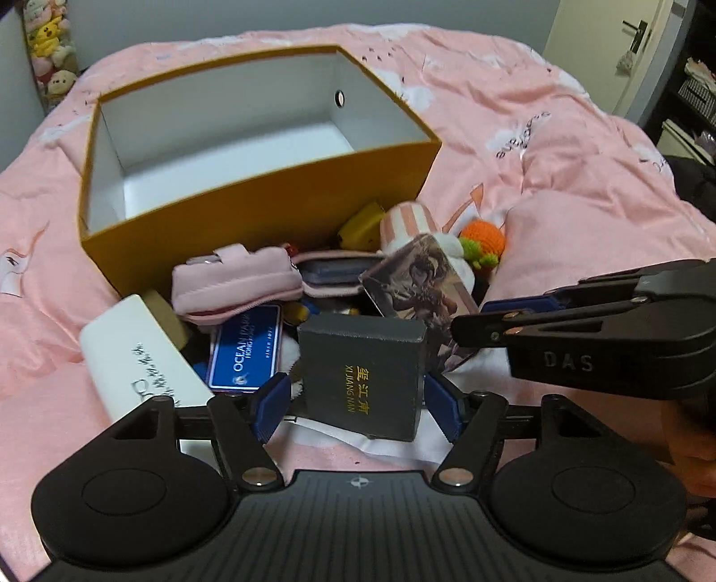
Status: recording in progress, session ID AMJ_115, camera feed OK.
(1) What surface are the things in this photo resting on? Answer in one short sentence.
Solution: They are resting on soft, rumpled pink bedding.
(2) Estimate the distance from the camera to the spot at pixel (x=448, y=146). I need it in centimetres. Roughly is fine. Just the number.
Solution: 42
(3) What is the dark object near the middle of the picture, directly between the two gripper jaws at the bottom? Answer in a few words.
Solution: A black box with gold lettering
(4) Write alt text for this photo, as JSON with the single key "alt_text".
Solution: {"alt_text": "A black gripper in front of a pile of small items and an empty open box."}
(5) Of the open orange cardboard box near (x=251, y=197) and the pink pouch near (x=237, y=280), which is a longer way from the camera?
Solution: open orange cardboard box
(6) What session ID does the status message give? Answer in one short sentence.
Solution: The session ID is AMJ_115.
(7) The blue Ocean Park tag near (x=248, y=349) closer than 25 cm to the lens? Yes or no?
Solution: yes
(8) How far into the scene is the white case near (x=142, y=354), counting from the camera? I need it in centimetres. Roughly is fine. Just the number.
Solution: 16
